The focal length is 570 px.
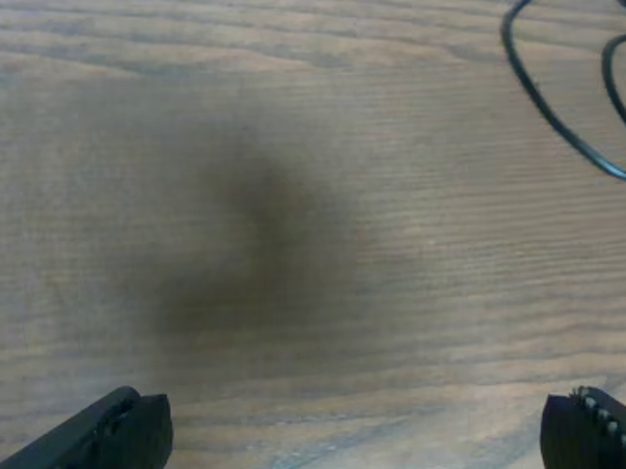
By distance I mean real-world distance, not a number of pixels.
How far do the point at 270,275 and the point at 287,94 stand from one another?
97 millimetres

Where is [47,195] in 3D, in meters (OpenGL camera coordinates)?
(-0.116, 0.017, -0.258)

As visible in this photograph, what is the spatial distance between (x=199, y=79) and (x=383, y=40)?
103 mm

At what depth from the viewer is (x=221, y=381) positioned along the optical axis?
23.6cm

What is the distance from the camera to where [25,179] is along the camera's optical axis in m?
0.26

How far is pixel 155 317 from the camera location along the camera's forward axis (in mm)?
243

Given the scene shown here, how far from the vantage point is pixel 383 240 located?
0.872 feet

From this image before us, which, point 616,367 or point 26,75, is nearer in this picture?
point 616,367

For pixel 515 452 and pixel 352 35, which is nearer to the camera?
pixel 515 452

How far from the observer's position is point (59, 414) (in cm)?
22.6

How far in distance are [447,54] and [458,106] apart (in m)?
0.04

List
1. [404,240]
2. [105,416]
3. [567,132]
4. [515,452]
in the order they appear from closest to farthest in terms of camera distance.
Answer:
[105,416]
[515,452]
[404,240]
[567,132]

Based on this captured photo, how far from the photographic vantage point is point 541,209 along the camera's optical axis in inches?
11.06

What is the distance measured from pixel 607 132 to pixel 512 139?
60 millimetres

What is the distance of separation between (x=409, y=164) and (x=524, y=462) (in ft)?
0.48

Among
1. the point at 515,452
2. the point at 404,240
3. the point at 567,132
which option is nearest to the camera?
the point at 515,452

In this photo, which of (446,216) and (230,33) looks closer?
(446,216)

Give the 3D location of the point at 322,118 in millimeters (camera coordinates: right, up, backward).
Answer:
(6, 59, -287)

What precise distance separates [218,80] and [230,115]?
2.1 cm

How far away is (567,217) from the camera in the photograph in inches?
11.06

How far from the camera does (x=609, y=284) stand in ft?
0.88

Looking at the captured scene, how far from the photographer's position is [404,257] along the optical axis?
26.3 cm

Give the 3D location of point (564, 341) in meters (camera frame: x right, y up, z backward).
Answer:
(0.118, -0.050, -0.256)
